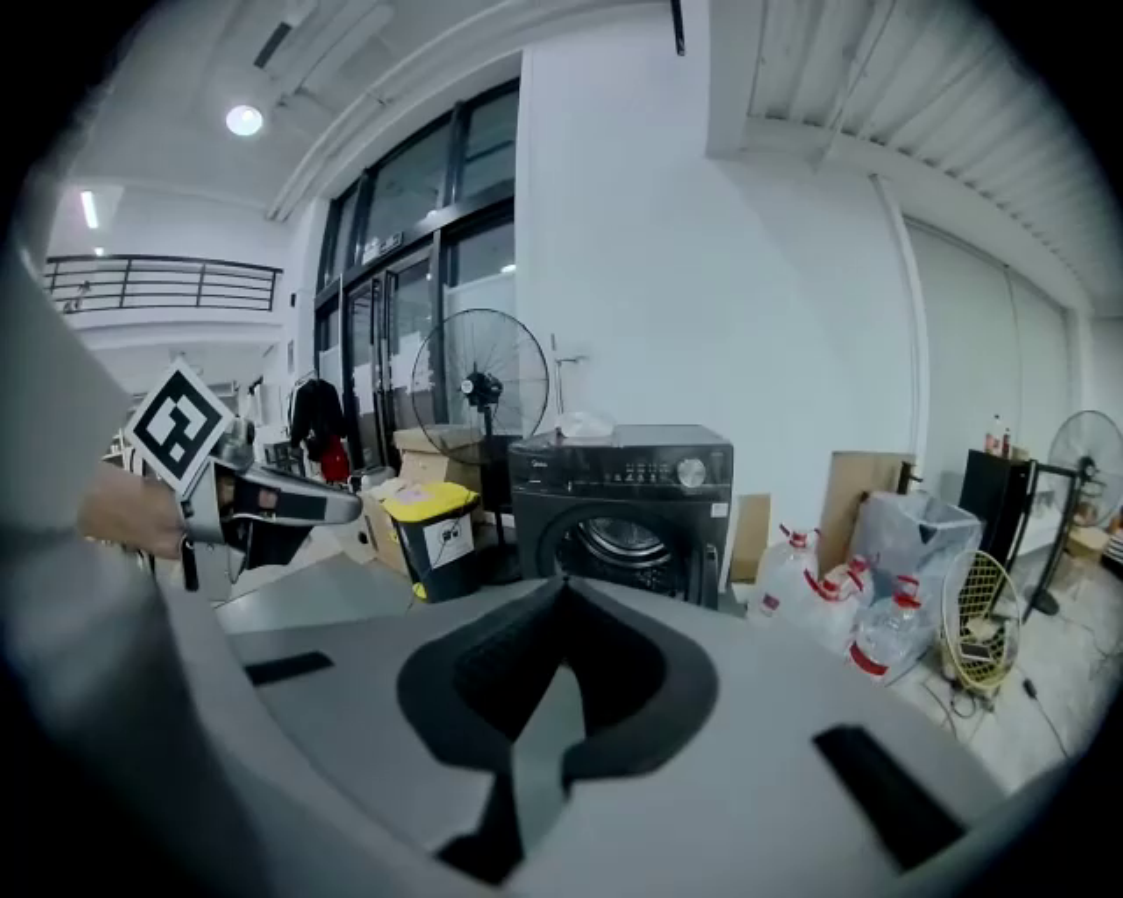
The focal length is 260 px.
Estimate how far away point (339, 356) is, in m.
2.562
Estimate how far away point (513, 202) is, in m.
1.628
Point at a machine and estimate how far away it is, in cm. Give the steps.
Location: (623, 500)
Endpoints: (512, 503), (730, 519)
Apparent span = √((730 − 512)² + (519 − 503)²) = 219 px
Actual span ≈ 59.5 cm
Distance from the camera = focal length × actual span ÷ apparent span = 260 × 59.5 ÷ 219 = 70.6 cm
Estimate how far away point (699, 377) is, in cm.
121.6
